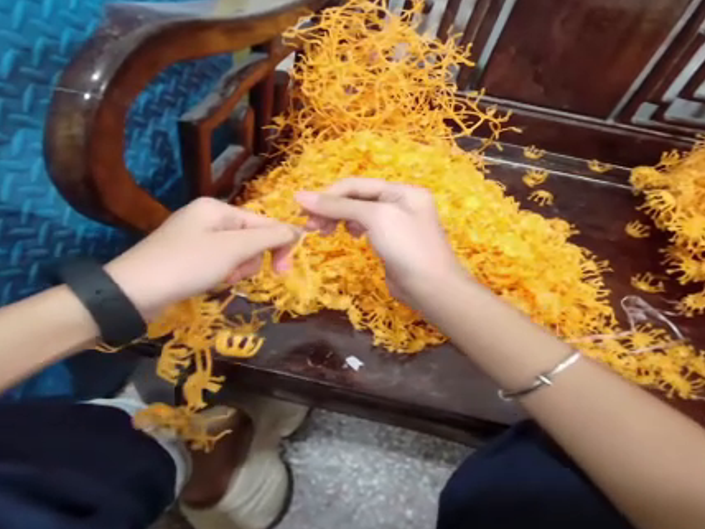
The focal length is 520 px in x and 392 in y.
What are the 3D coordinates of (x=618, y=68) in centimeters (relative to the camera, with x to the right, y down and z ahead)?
(32.1, -31.4, 60.1)

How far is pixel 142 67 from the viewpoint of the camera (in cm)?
25.1

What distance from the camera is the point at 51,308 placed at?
0.667 feet

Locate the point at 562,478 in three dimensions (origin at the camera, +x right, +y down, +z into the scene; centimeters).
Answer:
(10.6, 14.2, 28.5)

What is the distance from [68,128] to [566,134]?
63.8cm

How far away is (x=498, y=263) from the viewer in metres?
0.433

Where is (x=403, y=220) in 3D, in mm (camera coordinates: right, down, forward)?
(26, -31, 269)

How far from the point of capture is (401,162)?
1.439 feet

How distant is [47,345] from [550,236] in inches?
15.78

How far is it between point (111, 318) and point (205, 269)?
46 mm

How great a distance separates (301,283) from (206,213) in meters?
0.170

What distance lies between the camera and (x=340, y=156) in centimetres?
44.5

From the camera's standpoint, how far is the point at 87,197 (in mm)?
260

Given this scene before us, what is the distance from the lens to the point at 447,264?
26.7 cm

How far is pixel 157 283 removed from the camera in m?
0.224

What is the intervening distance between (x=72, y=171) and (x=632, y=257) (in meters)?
0.536

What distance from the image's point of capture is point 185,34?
282mm

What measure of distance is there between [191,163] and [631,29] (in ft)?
1.748
